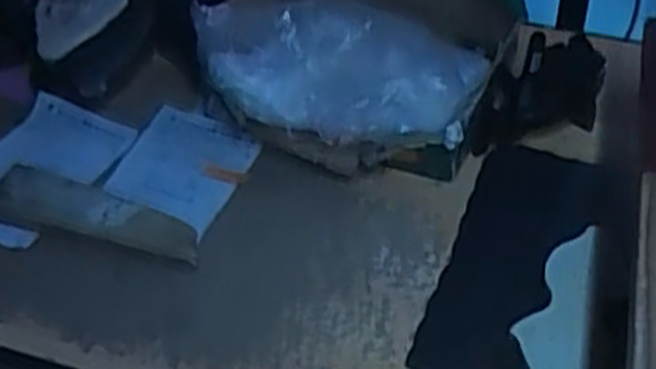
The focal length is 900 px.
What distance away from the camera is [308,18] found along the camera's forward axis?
957 mm

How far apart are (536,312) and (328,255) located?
20.2 centimetres

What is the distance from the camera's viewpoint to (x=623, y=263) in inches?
32.30

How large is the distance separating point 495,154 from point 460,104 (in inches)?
2.61

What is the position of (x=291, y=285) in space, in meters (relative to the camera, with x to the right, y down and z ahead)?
(-0.034, 0.094, 0.830)

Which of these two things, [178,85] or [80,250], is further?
[178,85]

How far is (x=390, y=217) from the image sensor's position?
2.903ft

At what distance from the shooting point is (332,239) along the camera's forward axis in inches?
34.15

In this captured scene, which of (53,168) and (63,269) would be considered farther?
(53,168)

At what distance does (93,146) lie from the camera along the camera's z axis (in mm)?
976

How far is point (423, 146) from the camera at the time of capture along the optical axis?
904 mm

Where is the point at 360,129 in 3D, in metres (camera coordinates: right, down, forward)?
(0.032, -0.055, 0.886)

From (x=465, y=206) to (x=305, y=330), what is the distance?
21.0cm

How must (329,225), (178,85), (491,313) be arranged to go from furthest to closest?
1. (178,85)
2. (329,225)
3. (491,313)

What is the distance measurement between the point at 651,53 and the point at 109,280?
569mm

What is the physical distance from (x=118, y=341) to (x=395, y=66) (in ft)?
1.281

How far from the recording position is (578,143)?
3.151 ft

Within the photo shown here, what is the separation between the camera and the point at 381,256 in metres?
0.856

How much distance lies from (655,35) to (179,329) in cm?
52.9

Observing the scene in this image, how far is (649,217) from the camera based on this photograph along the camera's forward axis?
0.632 meters

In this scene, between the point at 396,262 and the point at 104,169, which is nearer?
the point at 396,262

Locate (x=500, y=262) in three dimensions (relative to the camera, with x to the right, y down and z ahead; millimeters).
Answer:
(164, 74, 847)

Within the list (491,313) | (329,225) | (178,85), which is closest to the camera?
(491,313)
